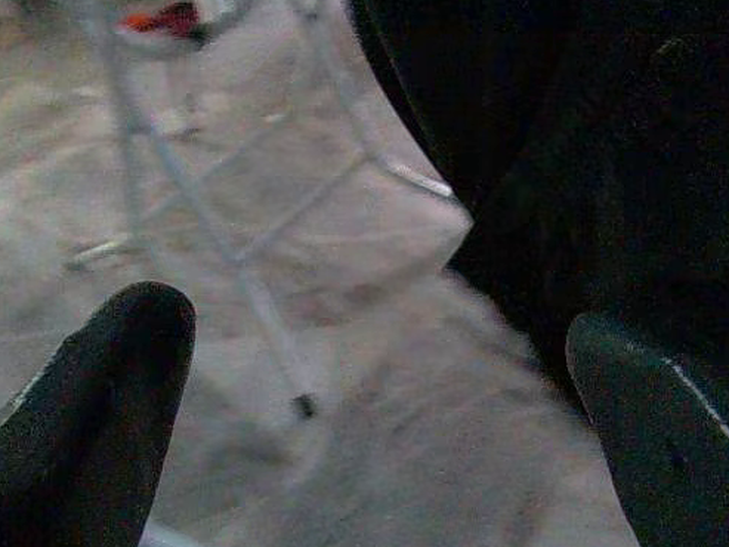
Query: Which is closer to the camera if you compare the spot at pixel 154,272 and the spot at pixel 67,439?
Result: The spot at pixel 67,439
Query: Of the spot at pixel 111,268 and the spot at pixel 462,420, which one is farther from the camera?
Result: The spot at pixel 111,268
Query: Given the spot at pixel 85,259 and the spot at pixel 148,289, return the one farther from the camera.
Result: The spot at pixel 85,259
Query: Can you tell how far the spot at pixel 206,448 is from the camera?
Result: Around 84.9 cm
